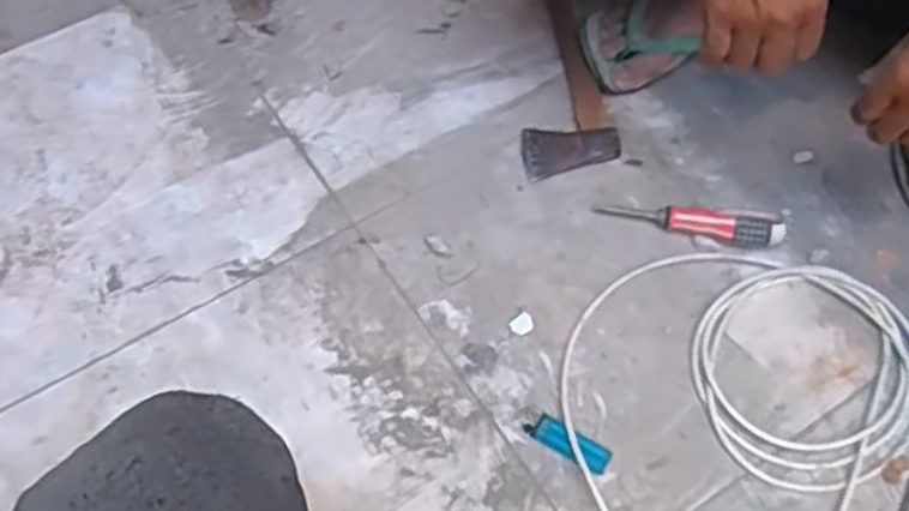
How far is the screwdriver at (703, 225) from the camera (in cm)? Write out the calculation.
Edge pixels: (593, 211), (786, 225)
True size across the line of sight ≈ 18.5 cm
Size in pixels = sqrt((786 - 593)^2 + (225 - 211)^2) = 194 px
Focal length ≈ 910 px
Distance = focal length * true size / size in pixels = 910 * 18.5 / 194 = 86.8 cm
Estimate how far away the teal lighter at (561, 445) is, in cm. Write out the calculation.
Edge pixels: (523, 424), (604, 472)
True size across the line of sight ≈ 7.9 cm
Size in pixels = sqrt((604 - 523)^2 + (472 - 424)^2) = 94 px
Distance = focal length * true size / size in pixels = 910 * 7.9 / 94 = 76.5 cm
